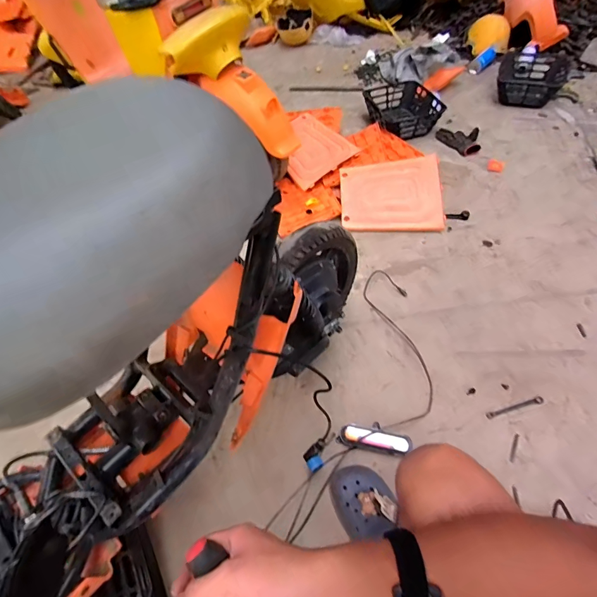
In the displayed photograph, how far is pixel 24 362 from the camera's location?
0.792ft

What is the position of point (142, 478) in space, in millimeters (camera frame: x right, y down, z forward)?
(-249, 288, 572)

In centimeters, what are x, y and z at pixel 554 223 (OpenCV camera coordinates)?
(84.3, -24.7, 117.9)

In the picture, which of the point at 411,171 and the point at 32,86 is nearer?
the point at 411,171

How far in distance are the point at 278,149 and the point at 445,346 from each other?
780 millimetres

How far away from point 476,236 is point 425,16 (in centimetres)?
182.8

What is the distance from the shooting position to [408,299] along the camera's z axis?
1.024 metres

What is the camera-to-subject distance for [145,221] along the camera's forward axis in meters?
0.272

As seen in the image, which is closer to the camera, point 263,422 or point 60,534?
point 60,534

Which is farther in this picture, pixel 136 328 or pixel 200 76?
pixel 200 76

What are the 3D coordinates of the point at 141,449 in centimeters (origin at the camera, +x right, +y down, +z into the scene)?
(-23.7, 22.7, 54.0)

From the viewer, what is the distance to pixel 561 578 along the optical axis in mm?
258

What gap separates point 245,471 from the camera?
789 mm

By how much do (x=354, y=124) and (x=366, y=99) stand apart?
0.360ft

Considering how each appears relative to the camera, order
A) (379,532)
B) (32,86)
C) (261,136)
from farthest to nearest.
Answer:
(32,86) > (261,136) > (379,532)

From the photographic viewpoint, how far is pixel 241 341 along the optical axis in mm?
464

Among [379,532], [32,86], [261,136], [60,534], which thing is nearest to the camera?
[60,534]

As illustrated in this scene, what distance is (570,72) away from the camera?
1709mm

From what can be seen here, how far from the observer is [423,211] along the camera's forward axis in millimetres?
1184

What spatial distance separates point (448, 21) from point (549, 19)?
63.3cm

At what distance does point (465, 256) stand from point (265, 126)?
2.435ft

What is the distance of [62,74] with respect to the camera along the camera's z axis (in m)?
1.740

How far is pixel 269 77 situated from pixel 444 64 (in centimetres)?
92.6
